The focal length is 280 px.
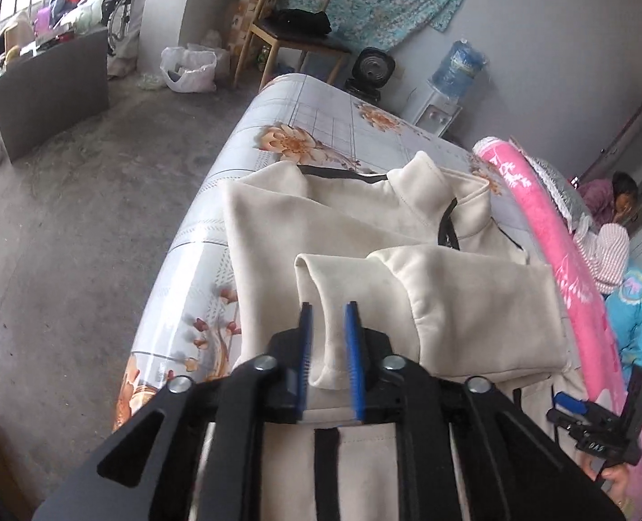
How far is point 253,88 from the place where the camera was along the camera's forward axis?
4.268 feet

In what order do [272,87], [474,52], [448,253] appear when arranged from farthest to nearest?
[474,52], [272,87], [448,253]

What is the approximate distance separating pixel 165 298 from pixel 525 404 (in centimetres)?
39.0

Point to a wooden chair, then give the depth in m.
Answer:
[292,37], 0.860 m

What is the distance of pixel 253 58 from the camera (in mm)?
1351

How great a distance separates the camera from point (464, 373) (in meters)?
0.204

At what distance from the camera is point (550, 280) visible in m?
0.363

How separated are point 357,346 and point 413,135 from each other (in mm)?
529

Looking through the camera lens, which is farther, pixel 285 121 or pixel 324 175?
pixel 285 121

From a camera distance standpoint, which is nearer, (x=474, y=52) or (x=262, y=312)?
(x=262, y=312)

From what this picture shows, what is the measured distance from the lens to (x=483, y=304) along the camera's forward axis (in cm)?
25.4

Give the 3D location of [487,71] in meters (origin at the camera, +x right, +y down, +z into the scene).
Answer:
(1.200, -1.346, 1.383)

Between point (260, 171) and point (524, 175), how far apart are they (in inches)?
29.22

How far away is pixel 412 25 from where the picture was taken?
1.216m

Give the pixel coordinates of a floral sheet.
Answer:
[328,114]

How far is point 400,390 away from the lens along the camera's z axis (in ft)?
0.229

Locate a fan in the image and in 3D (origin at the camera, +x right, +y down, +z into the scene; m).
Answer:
(373, 69), at (0.320, -1.177, 1.394)

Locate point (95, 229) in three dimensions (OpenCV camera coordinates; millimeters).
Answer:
(-666, -78, 615)

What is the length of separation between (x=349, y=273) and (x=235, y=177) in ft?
0.513

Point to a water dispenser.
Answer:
(454, 73)

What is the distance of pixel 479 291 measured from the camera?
259 millimetres

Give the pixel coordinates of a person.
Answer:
[617, 199]
